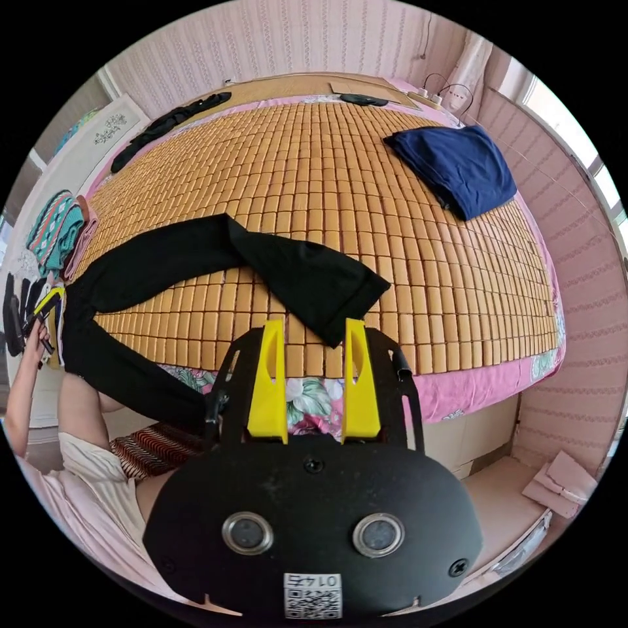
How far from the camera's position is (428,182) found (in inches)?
11.02

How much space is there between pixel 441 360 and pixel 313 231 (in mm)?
279

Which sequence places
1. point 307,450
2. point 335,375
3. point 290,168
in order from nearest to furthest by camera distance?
point 307,450 < point 335,375 < point 290,168

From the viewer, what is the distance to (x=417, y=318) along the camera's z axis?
242mm

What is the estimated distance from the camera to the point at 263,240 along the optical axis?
263 mm

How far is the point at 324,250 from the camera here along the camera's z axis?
25.7 centimetres

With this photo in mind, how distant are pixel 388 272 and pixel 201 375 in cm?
32.7

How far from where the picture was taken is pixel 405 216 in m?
0.273

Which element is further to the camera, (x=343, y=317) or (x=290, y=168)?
(x=290, y=168)

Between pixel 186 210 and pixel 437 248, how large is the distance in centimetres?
50.9

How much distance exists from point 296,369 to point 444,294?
0.253m

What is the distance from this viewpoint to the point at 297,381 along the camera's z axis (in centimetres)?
24.0

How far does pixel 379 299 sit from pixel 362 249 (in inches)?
3.21

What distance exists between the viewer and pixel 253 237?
264mm

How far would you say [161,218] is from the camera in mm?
315

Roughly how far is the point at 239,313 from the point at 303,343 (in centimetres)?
10.5

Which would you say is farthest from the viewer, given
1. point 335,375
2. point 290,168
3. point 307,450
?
point 290,168

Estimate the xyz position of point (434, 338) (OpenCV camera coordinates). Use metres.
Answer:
(0.181, 0.027, 0.235)

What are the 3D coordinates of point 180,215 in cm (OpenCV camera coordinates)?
(-29.4, -23.3, 30.9)

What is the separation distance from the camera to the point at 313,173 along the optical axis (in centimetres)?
30.4

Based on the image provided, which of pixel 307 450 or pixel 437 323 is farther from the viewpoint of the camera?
pixel 437 323

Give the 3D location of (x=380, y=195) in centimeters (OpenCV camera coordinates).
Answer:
(12.9, -23.4, 28.5)
